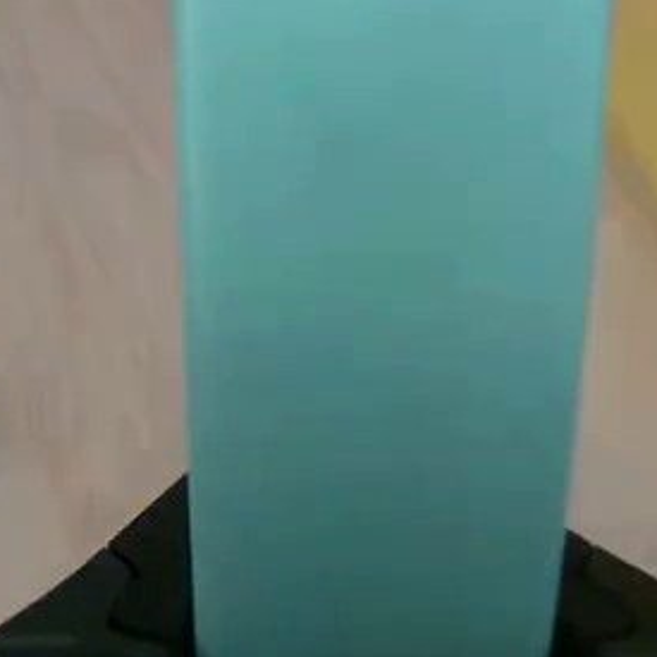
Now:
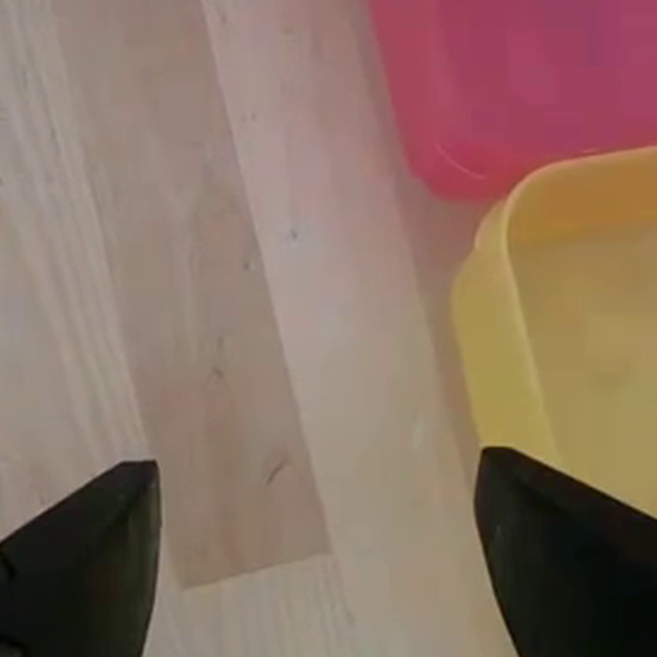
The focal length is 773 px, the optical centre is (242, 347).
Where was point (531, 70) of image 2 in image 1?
out of view
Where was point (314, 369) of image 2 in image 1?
hidden
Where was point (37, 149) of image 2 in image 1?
[136, 74]
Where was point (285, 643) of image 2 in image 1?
hidden
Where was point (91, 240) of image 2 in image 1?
hidden
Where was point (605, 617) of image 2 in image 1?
on the gripper
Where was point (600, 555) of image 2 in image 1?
on the gripper
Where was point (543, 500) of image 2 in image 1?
on the gripper
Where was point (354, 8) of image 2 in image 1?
out of view
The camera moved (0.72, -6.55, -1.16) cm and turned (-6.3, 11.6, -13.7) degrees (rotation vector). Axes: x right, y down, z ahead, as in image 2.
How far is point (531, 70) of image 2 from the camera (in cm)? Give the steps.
In image 1: out of view, so can't triangulate
Estimated depth ≈ 25.3 cm
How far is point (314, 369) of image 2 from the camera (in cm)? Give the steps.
In image 1: hidden, so can't triangulate
Estimated depth ≈ 24.2 cm
